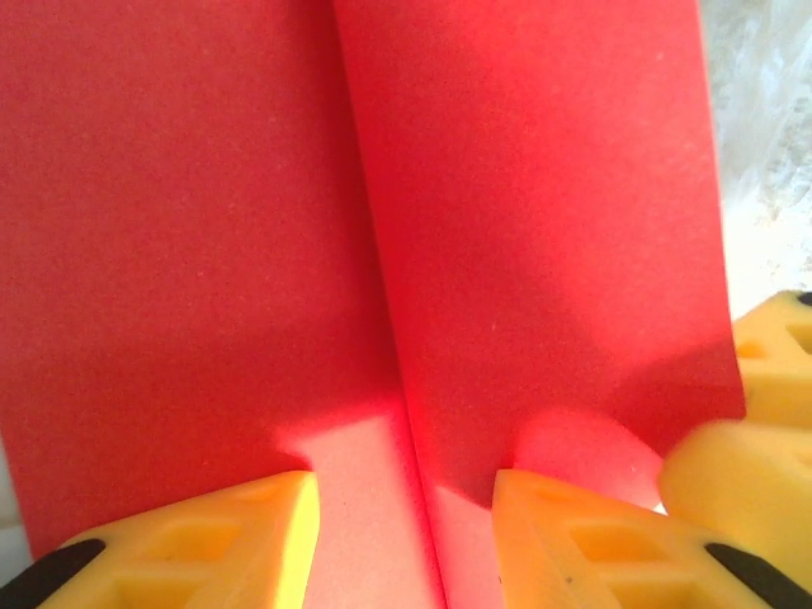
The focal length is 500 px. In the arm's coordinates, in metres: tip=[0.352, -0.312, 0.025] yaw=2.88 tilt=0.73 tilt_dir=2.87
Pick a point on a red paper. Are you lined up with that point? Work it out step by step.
Red paper: at (533, 229)
Spot straight below the gripper: (385, 476)
Offset right in the picture ≈ 0.022 m
Offset up in the picture ≈ 0.047 m
Picture right, in the arm's axes = (cos(yaw), sin(yaw)) = (cos(2.88), sin(2.88)) = (-0.966, 0.259)
Picture up, in the arm's axes = (-sin(yaw), cos(yaw)) = (-0.259, -0.966)
Move = offset right × picture right + offset up × picture up = 0.022 × (-0.966, 0.259) + 0.047 × (-0.259, -0.966) = (-0.033, -0.040) m
New position = tip + move = (0.352, -0.312) + (-0.033, -0.040) = (0.319, -0.352) m
Distance to move = √((-0.033)² + (-0.040)²) = 0.052 m
Lined up (within 0.02 m)? 0.052 ≥ 0.02, so no
